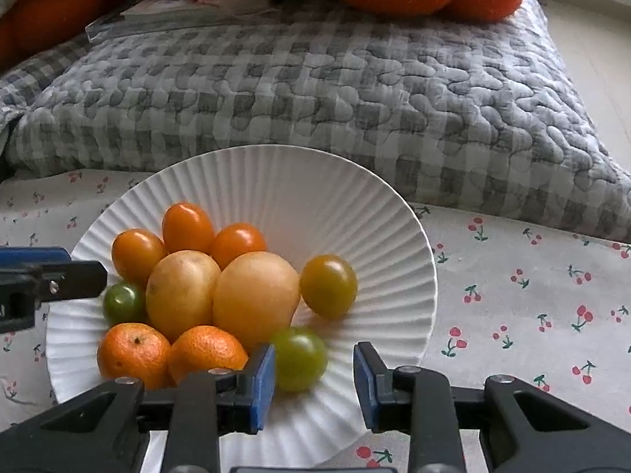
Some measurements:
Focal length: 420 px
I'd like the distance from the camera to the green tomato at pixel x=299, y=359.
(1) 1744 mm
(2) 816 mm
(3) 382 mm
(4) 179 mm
(4) 179 mm
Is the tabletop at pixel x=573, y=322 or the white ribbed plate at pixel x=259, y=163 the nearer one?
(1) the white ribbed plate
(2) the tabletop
(2) the tabletop
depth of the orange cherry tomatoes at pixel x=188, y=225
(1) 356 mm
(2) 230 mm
(2) 230 mm
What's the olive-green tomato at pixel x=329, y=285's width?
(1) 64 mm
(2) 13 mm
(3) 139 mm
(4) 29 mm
(4) 29 mm
